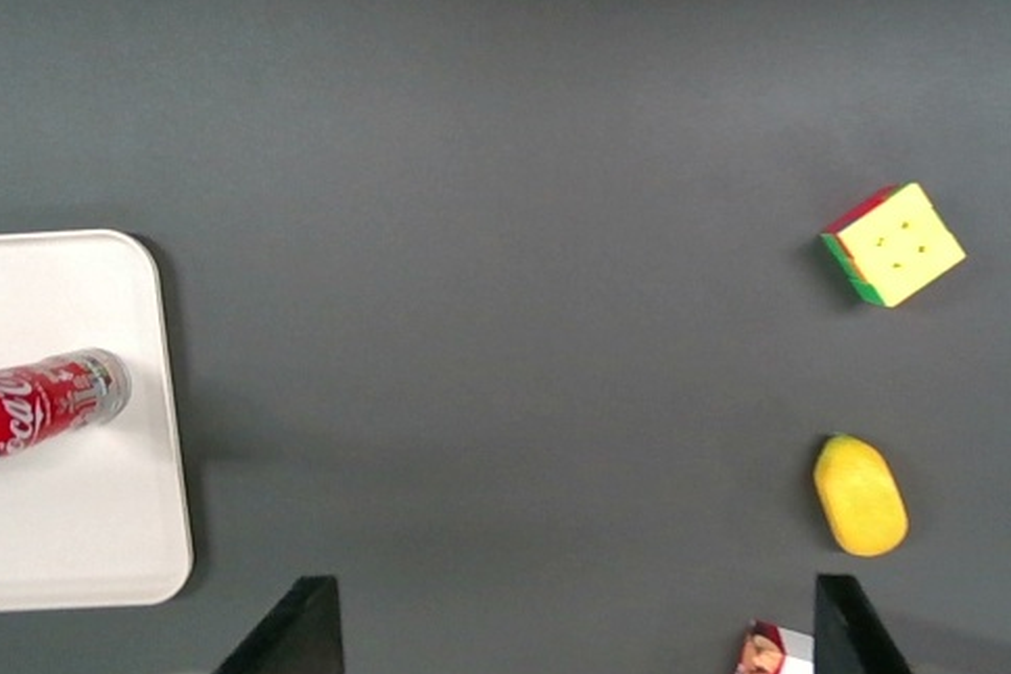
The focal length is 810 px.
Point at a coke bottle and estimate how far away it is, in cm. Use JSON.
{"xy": [5, 412], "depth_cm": 44.8}
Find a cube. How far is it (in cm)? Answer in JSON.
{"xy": [890, 245], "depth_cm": 49.0}
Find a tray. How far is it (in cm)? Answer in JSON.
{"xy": [74, 522], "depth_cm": 57.0}
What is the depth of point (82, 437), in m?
0.563
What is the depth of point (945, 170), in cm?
53.9
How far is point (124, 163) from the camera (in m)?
0.543
